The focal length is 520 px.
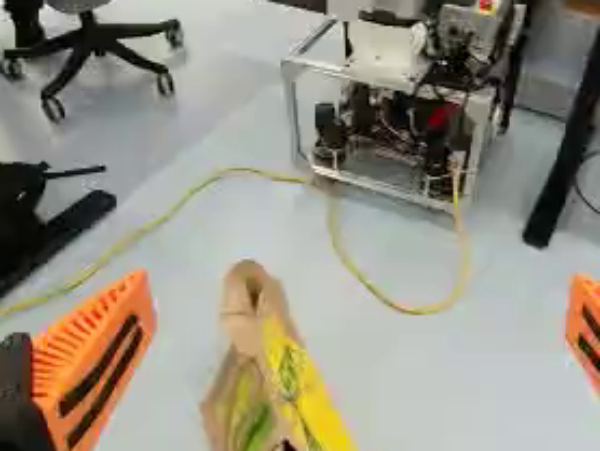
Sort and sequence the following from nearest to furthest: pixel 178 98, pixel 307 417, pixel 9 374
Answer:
pixel 9 374
pixel 307 417
pixel 178 98

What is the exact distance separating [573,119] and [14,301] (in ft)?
4.558

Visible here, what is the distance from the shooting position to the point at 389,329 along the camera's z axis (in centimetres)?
114.7

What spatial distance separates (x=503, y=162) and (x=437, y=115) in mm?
416

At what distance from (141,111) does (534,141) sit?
52.62 inches

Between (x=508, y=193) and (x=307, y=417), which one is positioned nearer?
(x=307, y=417)

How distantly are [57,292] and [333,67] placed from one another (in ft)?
2.744

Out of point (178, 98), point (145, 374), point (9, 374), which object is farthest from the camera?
point (178, 98)

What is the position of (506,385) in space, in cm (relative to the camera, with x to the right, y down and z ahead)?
(41.8, 32.3, 103.0)

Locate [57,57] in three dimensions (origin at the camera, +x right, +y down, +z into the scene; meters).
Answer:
(-0.994, -0.700, 2.200)

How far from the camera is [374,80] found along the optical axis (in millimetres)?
1091

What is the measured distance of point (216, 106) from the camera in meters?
1.846

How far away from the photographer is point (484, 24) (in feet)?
3.471

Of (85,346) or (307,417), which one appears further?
(307,417)

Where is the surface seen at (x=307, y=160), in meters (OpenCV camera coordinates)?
(0.024, -0.178, 1.411)

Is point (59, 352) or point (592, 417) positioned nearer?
point (59, 352)

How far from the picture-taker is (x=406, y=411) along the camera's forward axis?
1019 millimetres

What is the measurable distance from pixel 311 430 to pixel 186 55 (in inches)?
69.14

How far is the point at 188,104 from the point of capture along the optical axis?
1.873 m

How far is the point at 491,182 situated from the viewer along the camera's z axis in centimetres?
142.5

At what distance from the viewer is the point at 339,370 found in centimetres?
109.4

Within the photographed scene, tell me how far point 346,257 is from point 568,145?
623 mm

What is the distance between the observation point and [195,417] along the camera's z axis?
1.058 metres
